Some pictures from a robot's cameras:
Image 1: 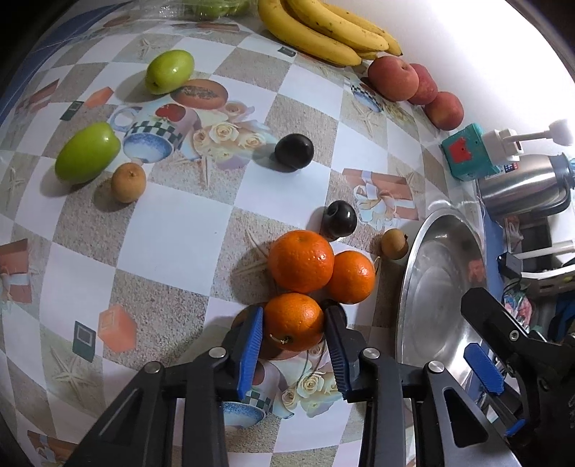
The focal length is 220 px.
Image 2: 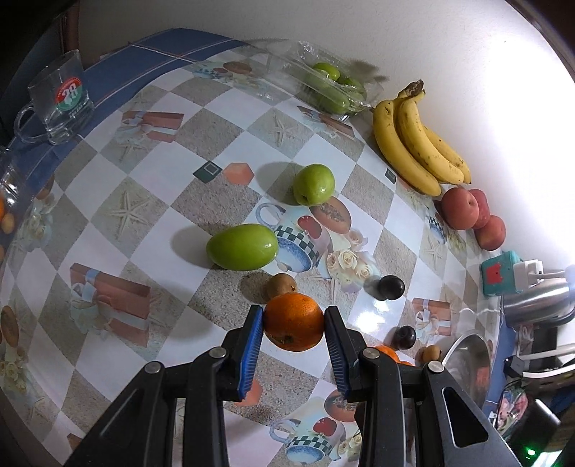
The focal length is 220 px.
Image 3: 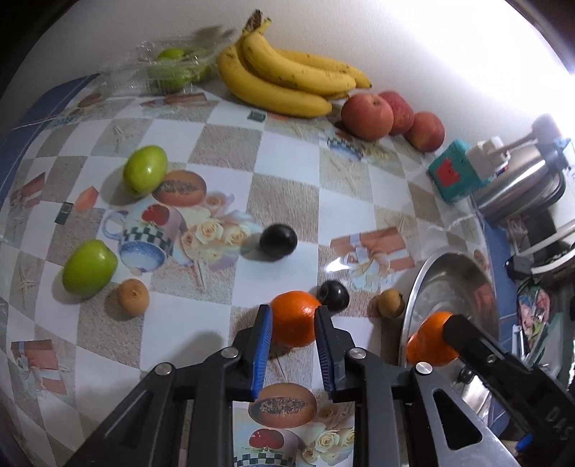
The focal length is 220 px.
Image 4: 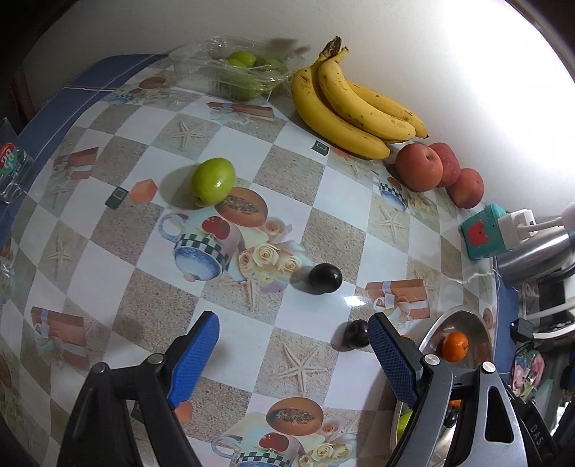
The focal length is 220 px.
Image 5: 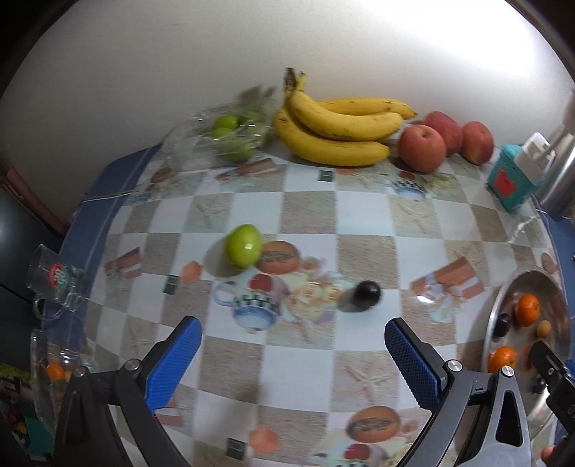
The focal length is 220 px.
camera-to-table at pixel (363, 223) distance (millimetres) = 244
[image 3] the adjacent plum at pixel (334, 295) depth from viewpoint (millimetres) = 161
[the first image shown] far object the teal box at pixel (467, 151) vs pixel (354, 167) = teal box at pixel (467, 151)
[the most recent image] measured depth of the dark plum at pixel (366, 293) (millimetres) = 187
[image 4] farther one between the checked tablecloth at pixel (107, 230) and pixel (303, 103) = pixel (303, 103)
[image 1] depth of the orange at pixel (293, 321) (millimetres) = 115
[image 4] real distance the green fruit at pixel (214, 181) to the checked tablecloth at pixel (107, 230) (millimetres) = 119
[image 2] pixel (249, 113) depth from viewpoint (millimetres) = 233
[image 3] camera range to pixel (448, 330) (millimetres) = 97
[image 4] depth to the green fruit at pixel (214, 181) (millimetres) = 169
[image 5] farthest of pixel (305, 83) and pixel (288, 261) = pixel (305, 83)
